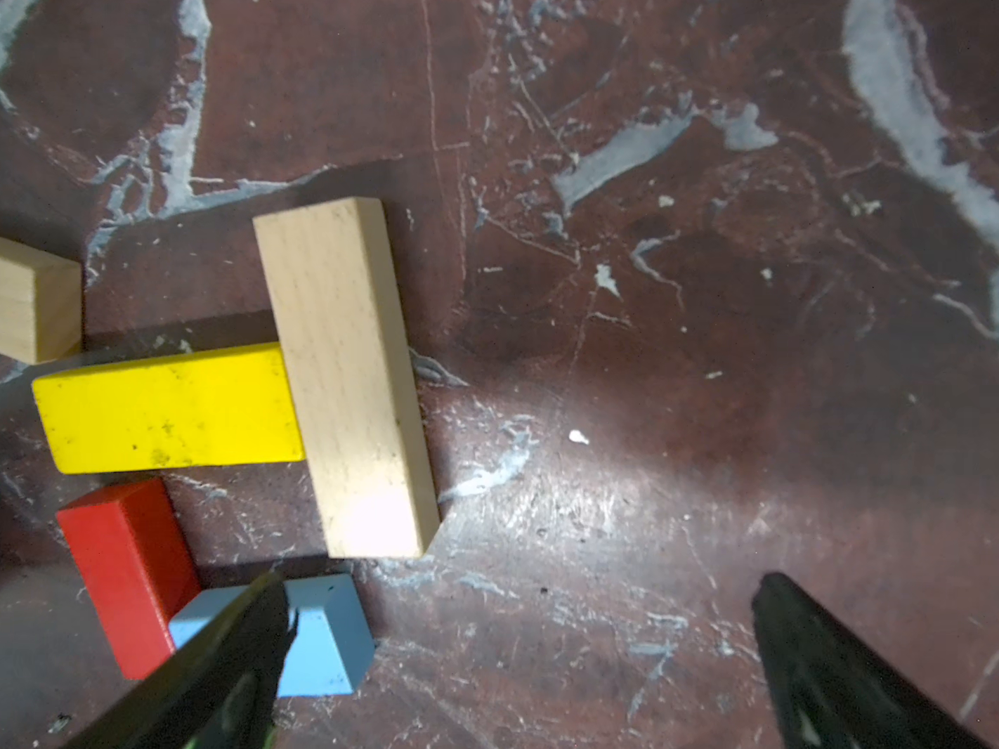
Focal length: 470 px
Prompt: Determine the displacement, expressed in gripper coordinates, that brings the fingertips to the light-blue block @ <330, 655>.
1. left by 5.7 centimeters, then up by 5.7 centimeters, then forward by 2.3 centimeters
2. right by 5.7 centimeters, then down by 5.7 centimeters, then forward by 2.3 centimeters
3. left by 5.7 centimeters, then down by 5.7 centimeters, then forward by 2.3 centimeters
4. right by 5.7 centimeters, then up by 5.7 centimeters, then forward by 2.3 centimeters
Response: 3.

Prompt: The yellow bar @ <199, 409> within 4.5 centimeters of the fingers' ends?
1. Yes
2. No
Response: 2.

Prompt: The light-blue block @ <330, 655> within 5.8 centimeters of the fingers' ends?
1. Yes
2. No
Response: 2.

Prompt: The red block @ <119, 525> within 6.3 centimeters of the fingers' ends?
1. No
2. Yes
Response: 1.

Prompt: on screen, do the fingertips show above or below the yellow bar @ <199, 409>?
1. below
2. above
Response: 1.

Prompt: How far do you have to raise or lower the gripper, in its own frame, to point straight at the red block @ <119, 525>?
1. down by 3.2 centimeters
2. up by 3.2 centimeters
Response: 1.

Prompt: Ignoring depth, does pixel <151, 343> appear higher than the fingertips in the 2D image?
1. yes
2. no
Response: 1.

